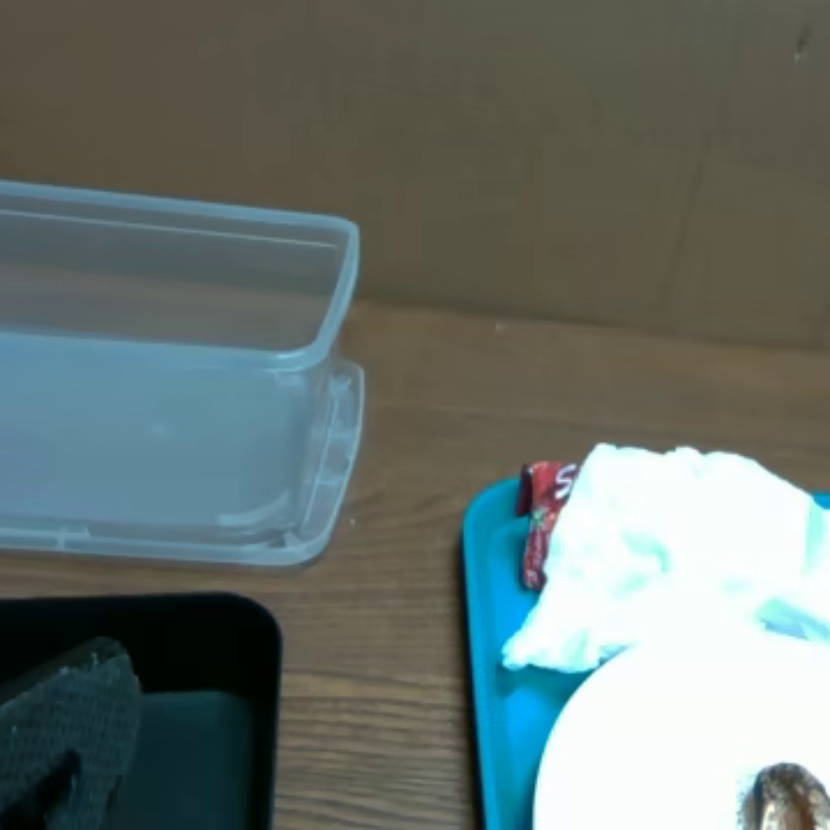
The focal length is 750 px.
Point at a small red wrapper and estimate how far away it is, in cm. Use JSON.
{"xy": [549, 476], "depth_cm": 35.0}
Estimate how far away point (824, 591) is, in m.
0.32
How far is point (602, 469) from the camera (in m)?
0.35
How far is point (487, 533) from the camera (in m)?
0.36
